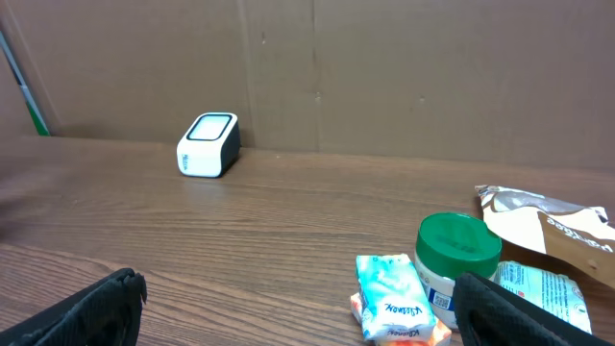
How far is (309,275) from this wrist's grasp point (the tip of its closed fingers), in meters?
0.27

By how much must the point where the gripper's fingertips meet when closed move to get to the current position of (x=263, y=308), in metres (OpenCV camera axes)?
(-0.041, 0.102, 0.216)

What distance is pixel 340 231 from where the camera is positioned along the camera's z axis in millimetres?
416

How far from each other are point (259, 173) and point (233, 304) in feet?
0.98

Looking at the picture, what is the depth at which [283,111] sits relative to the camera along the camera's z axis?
2.110 feet

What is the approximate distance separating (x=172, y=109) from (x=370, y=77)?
0.46m

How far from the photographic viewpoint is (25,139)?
84.6 centimetres

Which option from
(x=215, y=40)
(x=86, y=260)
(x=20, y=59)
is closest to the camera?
(x=86, y=260)

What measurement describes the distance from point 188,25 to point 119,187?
34.4 cm

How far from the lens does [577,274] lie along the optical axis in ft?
1.08

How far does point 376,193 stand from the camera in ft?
1.64

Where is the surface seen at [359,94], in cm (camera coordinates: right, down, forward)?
(10.3, -14.4, 58.4)

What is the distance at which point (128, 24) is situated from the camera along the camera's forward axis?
2.184ft

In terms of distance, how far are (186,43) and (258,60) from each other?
0.17 meters

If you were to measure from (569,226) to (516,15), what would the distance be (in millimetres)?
341

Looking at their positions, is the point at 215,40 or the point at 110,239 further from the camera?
the point at 215,40

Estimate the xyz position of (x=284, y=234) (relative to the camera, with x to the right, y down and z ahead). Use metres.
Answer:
(-0.026, 0.084, 0.416)

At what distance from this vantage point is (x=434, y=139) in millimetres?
584

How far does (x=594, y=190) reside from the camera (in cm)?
46.9

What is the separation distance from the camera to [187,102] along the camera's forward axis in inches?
27.96

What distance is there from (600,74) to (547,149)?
0.428 feet

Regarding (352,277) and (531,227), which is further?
(352,277)

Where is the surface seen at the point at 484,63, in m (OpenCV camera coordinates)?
(0.294, -0.176, 0.504)

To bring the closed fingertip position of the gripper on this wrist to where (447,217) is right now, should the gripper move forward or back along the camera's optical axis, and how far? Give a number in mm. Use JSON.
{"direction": "forward", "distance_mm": 194}

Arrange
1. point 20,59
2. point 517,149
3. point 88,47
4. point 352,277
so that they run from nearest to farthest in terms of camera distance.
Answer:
point 352,277 < point 517,149 < point 88,47 < point 20,59

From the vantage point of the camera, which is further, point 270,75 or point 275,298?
point 270,75

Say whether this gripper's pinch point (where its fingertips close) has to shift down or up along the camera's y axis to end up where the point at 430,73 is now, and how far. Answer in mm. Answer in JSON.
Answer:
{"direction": "up", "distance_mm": 204}
